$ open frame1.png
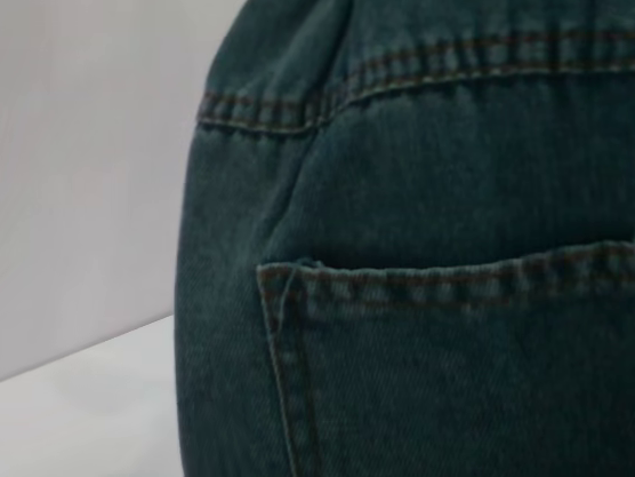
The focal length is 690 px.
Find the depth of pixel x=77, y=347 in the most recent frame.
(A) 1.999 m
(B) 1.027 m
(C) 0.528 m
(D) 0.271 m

C

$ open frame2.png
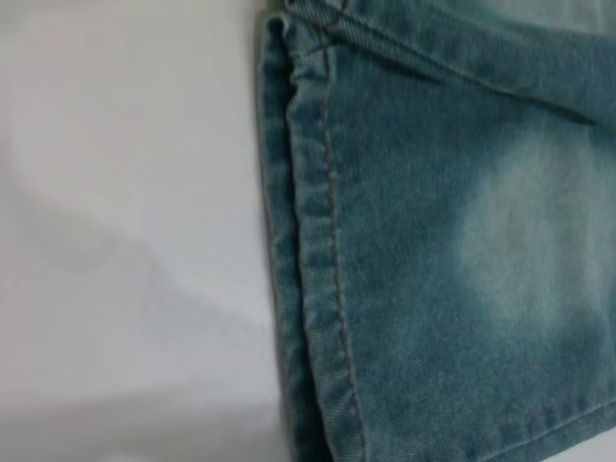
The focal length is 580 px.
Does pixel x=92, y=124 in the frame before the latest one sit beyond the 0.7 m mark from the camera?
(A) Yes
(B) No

B

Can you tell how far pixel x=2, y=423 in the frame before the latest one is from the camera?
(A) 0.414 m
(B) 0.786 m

A

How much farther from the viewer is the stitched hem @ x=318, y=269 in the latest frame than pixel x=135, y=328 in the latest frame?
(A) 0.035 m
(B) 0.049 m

A

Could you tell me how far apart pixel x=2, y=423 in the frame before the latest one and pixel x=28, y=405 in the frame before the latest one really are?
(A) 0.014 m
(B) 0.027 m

B

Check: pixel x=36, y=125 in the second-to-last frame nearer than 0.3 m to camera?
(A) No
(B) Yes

A

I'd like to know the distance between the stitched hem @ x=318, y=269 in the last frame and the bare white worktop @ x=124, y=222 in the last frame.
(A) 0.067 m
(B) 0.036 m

A

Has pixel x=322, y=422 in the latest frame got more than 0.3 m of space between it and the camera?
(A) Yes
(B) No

B

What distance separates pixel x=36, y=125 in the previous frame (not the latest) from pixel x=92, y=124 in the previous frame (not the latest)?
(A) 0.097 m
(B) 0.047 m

B

